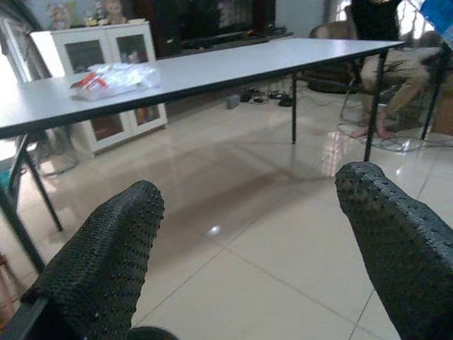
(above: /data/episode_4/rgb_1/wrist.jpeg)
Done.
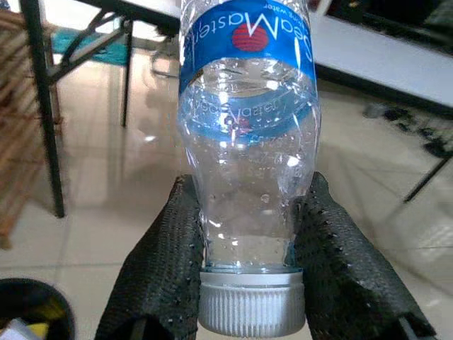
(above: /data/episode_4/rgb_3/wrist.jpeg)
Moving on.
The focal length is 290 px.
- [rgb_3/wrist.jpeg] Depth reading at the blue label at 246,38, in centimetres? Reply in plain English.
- Close to 8.1 centimeters.
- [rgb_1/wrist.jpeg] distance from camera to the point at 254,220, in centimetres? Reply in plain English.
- 130.3 centimeters, roughly.
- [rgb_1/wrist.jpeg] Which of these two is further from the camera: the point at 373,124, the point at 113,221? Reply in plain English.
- The point at 373,124 is deeper.
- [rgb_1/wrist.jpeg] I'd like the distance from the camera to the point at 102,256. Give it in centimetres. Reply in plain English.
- 6.3 centimeters.
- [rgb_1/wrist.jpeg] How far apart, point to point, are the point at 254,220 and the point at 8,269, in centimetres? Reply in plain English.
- Looks like 100.8 centimeters.
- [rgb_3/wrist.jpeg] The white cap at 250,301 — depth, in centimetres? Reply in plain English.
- Maybe 6.6 centimeters.
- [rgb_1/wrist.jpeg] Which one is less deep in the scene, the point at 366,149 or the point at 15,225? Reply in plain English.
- The point at 15,225, it seems.
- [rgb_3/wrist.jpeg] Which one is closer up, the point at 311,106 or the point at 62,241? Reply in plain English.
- Looks like the point at 311,106.
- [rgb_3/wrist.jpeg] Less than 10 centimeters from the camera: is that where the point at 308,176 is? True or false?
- True
